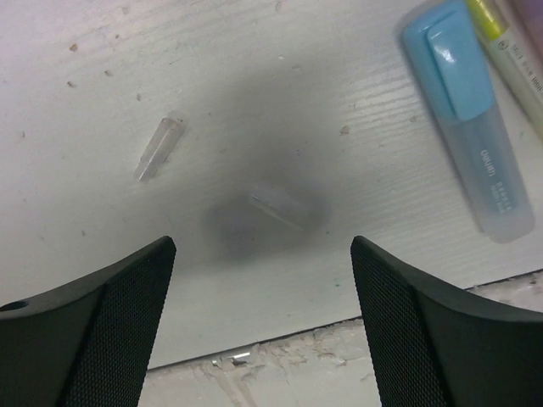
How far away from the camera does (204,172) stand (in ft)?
0.534

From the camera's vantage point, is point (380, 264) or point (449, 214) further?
point (449, 214)

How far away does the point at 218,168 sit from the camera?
162mm

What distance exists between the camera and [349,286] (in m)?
0.193

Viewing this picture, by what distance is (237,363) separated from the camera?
0.213 metres

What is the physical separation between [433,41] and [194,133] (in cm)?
10.6

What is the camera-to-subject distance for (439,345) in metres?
0.072

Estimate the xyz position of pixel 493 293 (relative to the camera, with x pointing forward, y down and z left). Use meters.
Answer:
(0.191, 0.051, -0.127)

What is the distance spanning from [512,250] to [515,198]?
0.128 ft

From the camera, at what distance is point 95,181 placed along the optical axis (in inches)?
6.48

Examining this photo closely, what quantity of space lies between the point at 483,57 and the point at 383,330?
10.9 centimetres

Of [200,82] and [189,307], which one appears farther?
[189,307]

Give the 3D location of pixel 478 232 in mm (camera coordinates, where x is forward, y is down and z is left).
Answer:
(178, 14, -109)

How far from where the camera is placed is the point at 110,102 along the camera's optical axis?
0.486 feet

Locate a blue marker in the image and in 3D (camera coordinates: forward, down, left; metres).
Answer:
(470, 111), at (0.135, -0.039, -0.080)

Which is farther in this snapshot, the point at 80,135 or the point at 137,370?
the point at 80,135

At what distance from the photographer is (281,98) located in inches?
5.82

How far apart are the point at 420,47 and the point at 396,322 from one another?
104 millimetres
